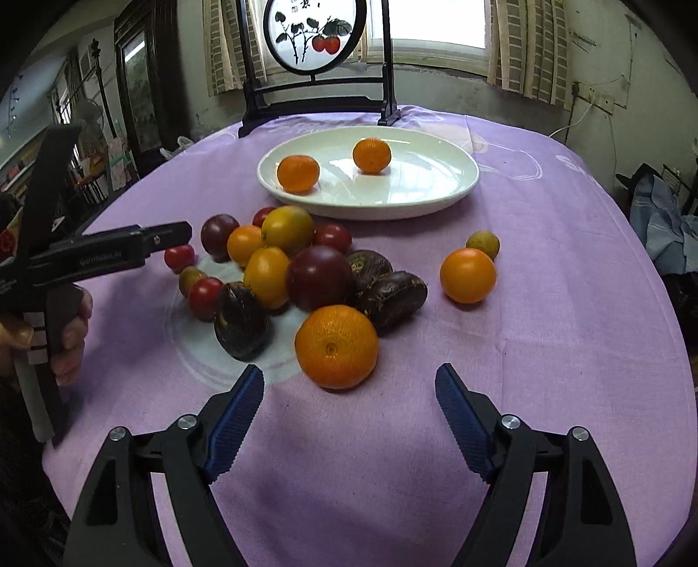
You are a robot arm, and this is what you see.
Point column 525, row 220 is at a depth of 23 cm.
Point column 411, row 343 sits 16 cm from the camera.
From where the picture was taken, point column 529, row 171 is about 31 cm away.
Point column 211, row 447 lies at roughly 6 cm from the camera.
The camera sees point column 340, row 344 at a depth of 12 cm.
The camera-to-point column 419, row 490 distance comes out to 10 cm.
